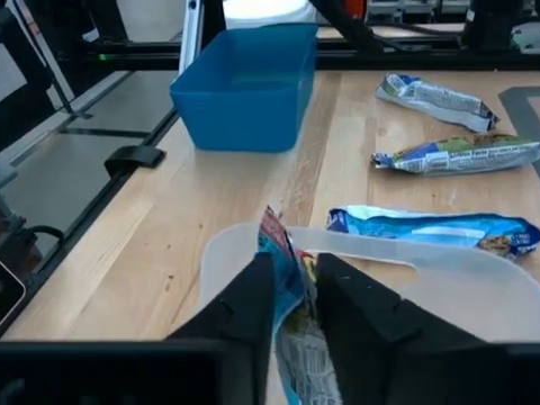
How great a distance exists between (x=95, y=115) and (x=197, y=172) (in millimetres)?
2287

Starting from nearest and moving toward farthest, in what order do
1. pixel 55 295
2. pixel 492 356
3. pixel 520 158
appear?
1. pixel 492 356
2. pixel 55 295
3. pixel 520 158

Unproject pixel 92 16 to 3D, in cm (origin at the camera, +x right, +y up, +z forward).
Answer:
(-27.6, 29.0, 56.1)

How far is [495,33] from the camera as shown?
43.5 cm

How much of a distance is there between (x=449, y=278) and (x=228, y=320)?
0.708ft

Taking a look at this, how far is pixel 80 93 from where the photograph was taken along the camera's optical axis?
2.521 metres

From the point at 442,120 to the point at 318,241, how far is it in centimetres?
21.5

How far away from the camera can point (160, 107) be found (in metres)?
2.302

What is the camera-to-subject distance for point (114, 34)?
60.3 centimetres

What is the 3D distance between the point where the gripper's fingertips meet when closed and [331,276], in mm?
20

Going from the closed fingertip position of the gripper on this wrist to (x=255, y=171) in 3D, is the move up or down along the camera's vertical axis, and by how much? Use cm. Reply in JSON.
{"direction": "up", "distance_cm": 4.8}

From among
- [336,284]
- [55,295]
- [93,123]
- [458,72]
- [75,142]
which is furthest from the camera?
[93,123]

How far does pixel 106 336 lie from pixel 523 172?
344 mm

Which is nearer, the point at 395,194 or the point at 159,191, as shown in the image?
the point at 395,194

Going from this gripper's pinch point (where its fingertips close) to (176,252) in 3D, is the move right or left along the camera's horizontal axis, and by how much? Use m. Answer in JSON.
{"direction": "left", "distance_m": 0.080}

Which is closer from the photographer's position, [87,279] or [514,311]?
[514,311]

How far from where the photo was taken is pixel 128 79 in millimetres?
2725

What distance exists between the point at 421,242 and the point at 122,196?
0.256 m

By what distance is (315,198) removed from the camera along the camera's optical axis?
12.18 inches

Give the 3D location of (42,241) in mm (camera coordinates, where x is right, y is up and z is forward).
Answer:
(-180, -31, 283)

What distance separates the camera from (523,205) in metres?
0.282

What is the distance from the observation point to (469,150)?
0.995 ft

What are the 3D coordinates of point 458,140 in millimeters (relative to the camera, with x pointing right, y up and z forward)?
(156, 52, 307)

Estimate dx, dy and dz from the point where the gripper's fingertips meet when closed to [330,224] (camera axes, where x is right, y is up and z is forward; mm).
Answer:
(35, 4, 152)

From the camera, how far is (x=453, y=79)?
445 millimetres

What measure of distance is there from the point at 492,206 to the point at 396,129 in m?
0.127
